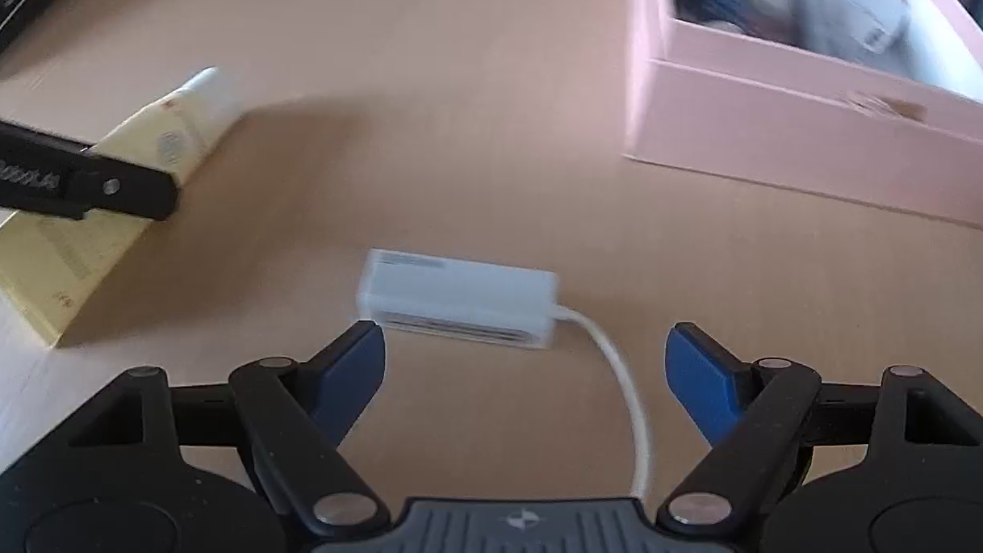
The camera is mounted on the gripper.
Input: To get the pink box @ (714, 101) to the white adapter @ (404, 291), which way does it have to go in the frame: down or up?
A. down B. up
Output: A. down
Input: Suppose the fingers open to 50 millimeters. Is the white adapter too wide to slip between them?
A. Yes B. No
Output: B. No
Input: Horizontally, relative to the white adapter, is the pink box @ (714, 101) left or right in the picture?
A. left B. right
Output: B. right
